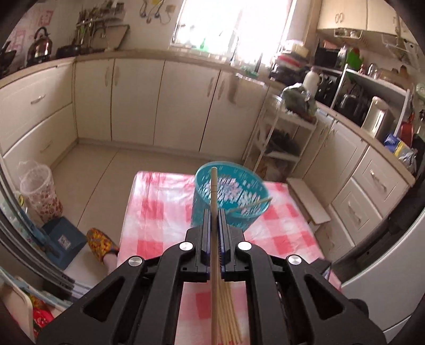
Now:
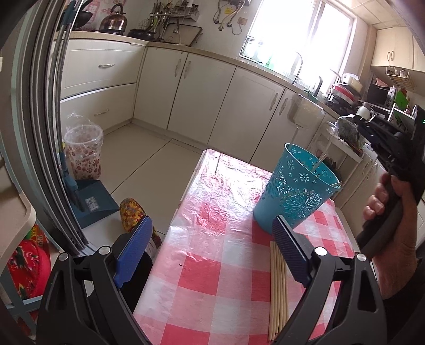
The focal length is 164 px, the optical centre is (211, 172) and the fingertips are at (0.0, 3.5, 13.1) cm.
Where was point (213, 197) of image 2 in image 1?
[148, 230]
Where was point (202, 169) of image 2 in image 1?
[133, 203]
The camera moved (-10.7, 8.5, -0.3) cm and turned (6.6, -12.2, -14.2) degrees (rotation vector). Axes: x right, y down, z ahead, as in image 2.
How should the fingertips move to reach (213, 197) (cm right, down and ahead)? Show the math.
In image 1: (148, 230)
Lens distortion: too large to triangulate
Depth: about 33.9 cm
Right of the camera = (x - centre x) * depth / focal length = (213 - 211) * 33.9 / 164 = 0.4 cm
Down from the camera = (y - centre y) * depth / focal length = (197 - 172) * 33.9 / 164 = 5.2 cm
Offset = (right, down, depth) - fingertips = (0.4, 5.2, 33.9) - (0.0, 3.5, 13.1) = (0.4, 1.7, 20.8) cm
If I closed now, would that point be between the fingertips? no
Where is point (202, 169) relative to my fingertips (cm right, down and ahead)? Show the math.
In image 1: (133, 203)
Lens distortion: too large to triangulate
Depth: about 39.0 cm
Right of the camera = (x - centre x) * depth / focal length = (202 - 211) * 39.0 / 164 = -2.1 cm
Down from the camera = (y - centre y) * depth / focal length = (169 - 172) * 39.0 / 164 = -0.7 cm
Offset = (right, down, depth) - fingertips = (-2.1, -0.7, 39.0) - (0.0, 3.5, 13.1) = (-2.1, -4.2, 25.9) cm
If I closed now, would that point be between the fingertips? no
